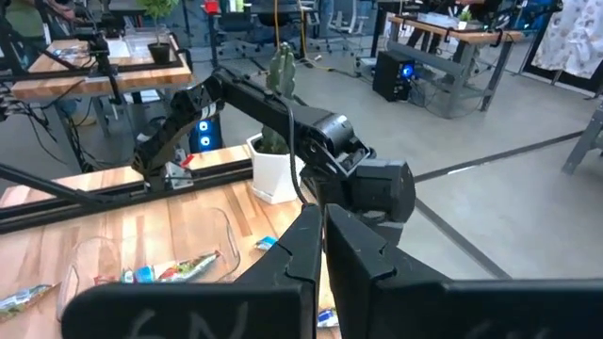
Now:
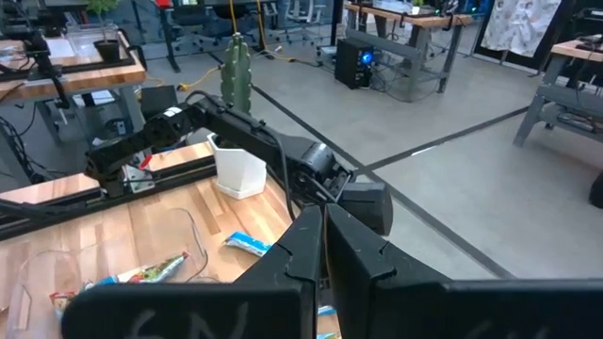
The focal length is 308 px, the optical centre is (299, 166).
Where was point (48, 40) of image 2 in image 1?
[108, 41]
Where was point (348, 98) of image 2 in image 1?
[385, 110]
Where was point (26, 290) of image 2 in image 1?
[75, 271]
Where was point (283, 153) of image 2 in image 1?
moved
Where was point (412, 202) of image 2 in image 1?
[444, 222]
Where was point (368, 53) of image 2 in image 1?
[409, 66]
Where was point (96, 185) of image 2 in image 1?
[140, 178]
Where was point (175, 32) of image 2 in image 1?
[220, 37]
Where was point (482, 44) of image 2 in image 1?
[533, 63]
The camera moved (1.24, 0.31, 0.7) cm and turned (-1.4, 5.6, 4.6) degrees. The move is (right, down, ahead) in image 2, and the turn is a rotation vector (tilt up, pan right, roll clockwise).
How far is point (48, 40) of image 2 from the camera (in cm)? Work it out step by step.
Match in image 1: (108, 41)
Lens distortion: small
With the camera's turn undone = (108, 41) rotated by (1.4, -5.6, -4.6) degrees = (50, 41)
Parallax in x = 50 - 48 = 2 px, too small to triangulate
Depth ≈ 177.4 cm
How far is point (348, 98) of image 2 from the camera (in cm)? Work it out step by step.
Match in image 1: (385, 110)
Lens distortion: small
With the camera's turn undone = (385, 110) rotated by (1.4, -5.6, -4.6) degrees = (349, 98)
Parallax in x = 349 - 348 = 1 px, too small to triangulate
Depth ≈ 344.4 cm
